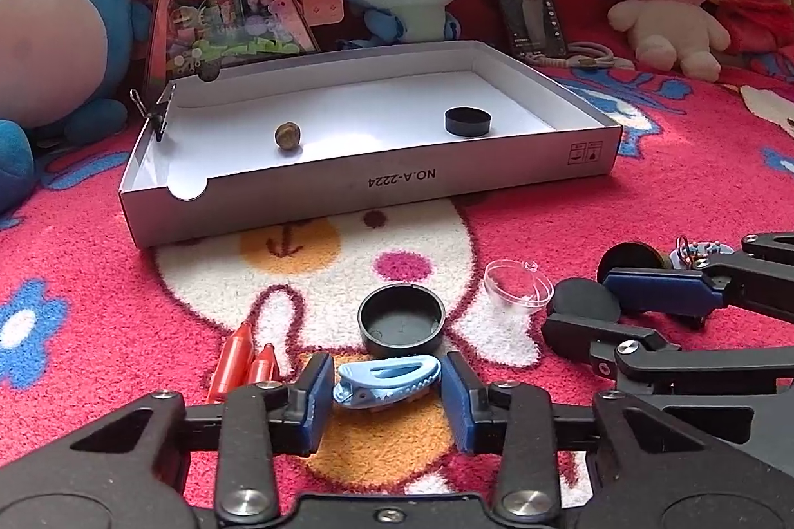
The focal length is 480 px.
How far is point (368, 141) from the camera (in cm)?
32.9
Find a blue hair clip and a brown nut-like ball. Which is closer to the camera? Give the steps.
Blue hair clip: pixel (380, 383), depth ≈ 15.3 cm
Brown nut-like ball: pixel (287, 136), depth ≈ 30.9 cm
Comparison: 15.3 < 30.9
Answer: blue hair clip
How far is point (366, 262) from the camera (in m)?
0.226
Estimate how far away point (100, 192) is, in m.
0.286
